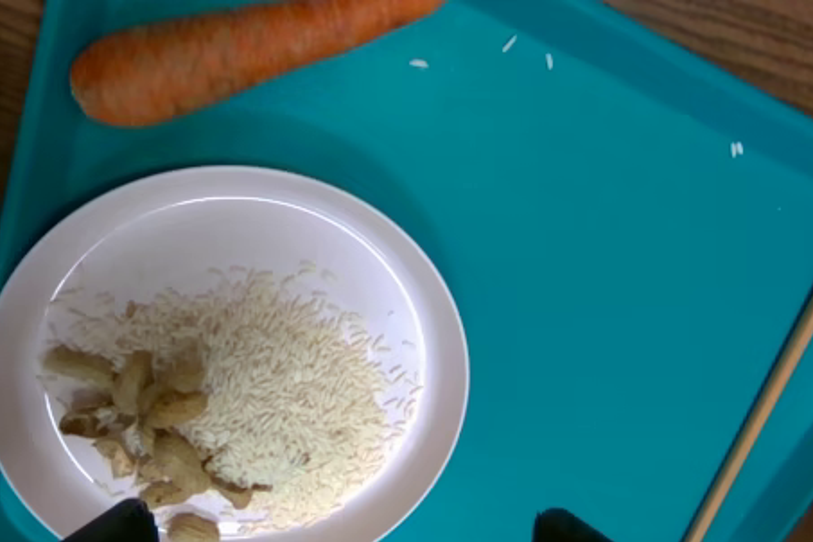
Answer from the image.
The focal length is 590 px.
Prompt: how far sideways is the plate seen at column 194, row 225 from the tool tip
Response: left: 2.1 in

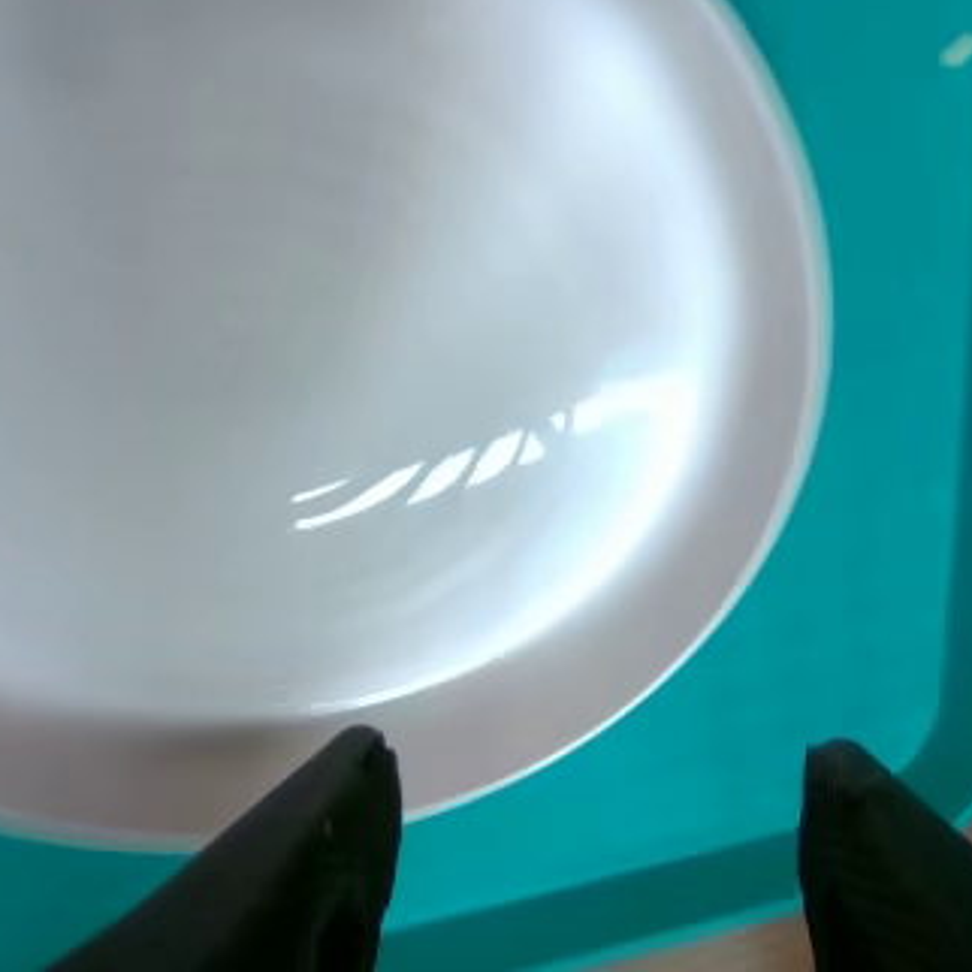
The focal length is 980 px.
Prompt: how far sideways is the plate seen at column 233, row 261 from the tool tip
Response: left: 2.2 in

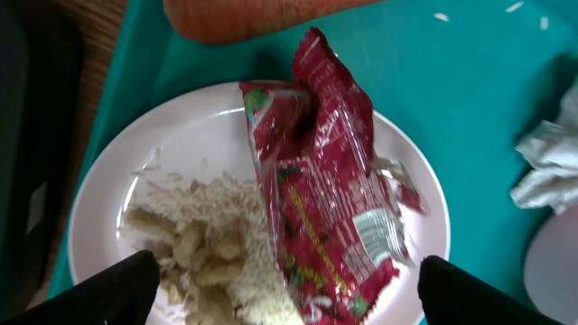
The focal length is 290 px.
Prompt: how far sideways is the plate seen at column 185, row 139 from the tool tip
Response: left: 1.9 in

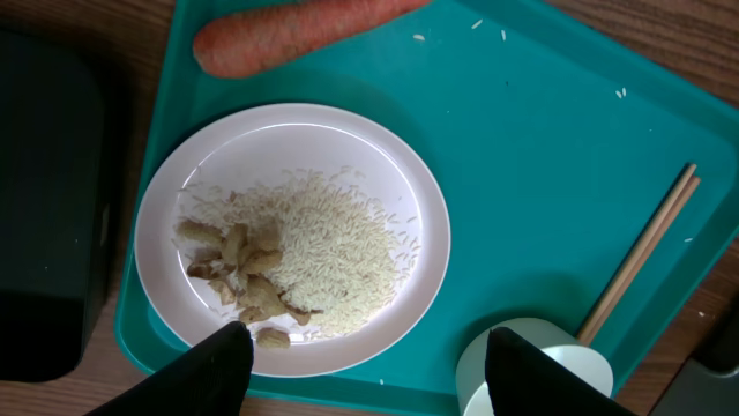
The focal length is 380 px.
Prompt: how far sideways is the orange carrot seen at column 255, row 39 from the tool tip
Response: left: 2.1 in

